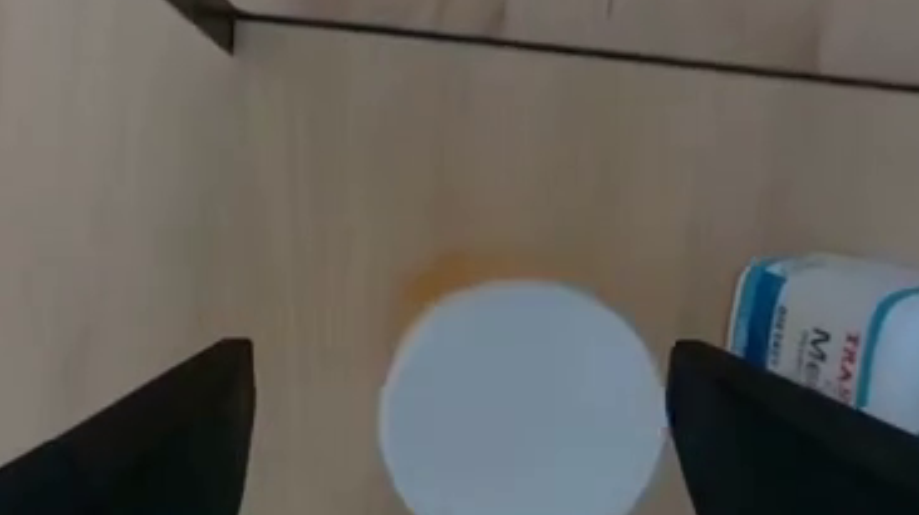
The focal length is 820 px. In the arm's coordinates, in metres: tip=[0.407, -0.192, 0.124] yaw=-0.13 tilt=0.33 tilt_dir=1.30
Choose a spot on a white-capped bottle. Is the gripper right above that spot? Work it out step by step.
White-capped bottle: pixel (521, 413)
Going straight down, the gripper lands at: (459, 362)
Gap right in the picture ≈ 0.009 m
Gap up in the picture ≈ -0.008 m
Picture right, in the arm's axes = (cos(yaw), sin(yaw)) = (cos(-0.13), sin(-0.13)) = (0.992, -0.130)
Picture up, in the arm's axes = (-sin(yaw), cos(yaw)) = (0.130, 0.992)
Move = gap right × picture right + gap up × picture up = 0.009 × (0.992, -0.130) + (-0.008) × (0.130, 0.992) = (0.008, -0.009) m
New position = tip + move = (0.407, -0.192) + (0.008, -0.009) = (0.415, -0.201) m
Distance to move = √(0.008² + (-0.009)²) = 0.012 m
Lined up (within 0.02 m)? 0.012 < 0.02, so yes
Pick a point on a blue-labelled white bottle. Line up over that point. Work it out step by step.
Blue-labelled white bottle: pixel (900, 352)
Going straight down, the gripper lands at: (459, 362)
Gap right in the picture ≈ 0.074 m
Gap up in the picture ≈ 0.000 m
Picture right, in the arm's axes = (cos(yaw), sin(yaw)) = (cos(-0.13), sin(-0.13)) = (0.992, -0.130)
Picture up, in the arm's axes = (-sin(yaw), cos(yaw)) = (0.130, 0.992)
Move = gap right × picture right + gap up × picture up = 0.074 × (0.992, -0.130) + 0.000 × (0.130, 0.992) = (0.073, -0.010) m
New position = tip + move = (0.407, -0.192) + (0.073, -0.010) = (0.480, -0.202) m
Distance to move = √(0.073² + (-0.010)²) = 0.074 m
Lined up already (within 0.02 m)? 0.074 ≥ 0.02, so no
